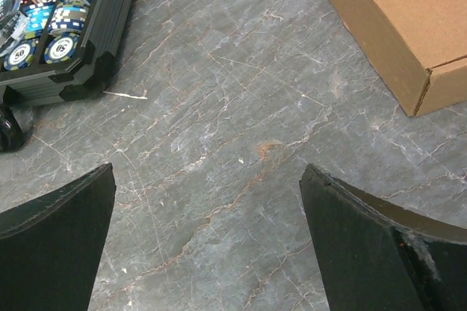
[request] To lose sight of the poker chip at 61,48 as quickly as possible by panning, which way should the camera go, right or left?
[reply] Right
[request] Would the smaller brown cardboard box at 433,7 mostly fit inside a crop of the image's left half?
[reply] No
